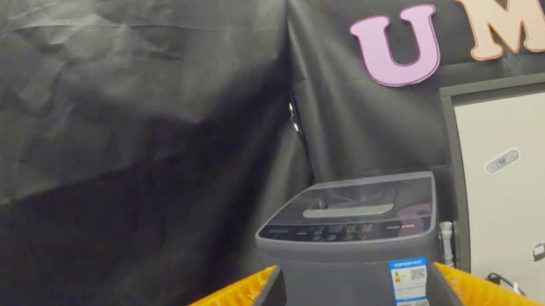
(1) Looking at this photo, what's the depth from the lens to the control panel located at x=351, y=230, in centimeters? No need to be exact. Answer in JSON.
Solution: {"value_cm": 48}
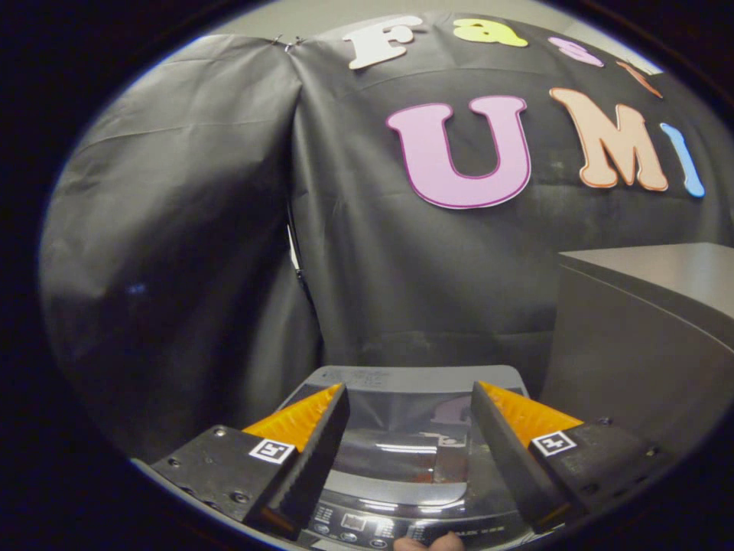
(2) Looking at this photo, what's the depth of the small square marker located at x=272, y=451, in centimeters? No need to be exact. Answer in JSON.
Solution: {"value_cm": 6}
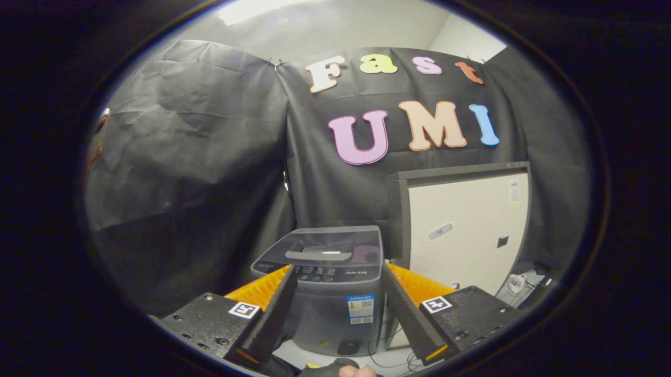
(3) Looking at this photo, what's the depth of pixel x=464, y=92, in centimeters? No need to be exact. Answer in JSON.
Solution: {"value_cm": 52}
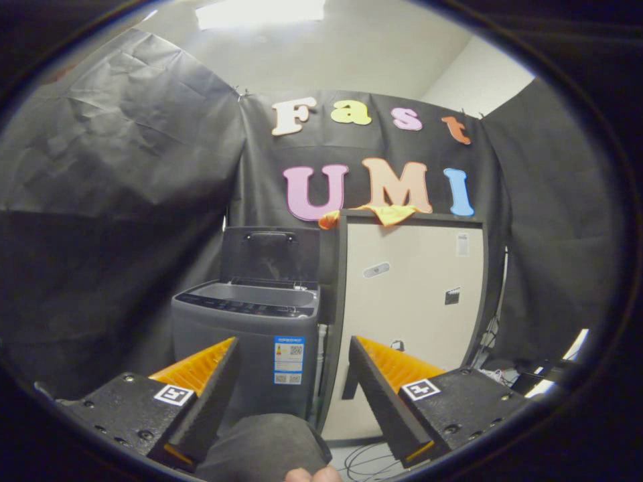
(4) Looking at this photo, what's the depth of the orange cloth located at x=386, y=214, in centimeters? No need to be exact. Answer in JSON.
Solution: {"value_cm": 43}
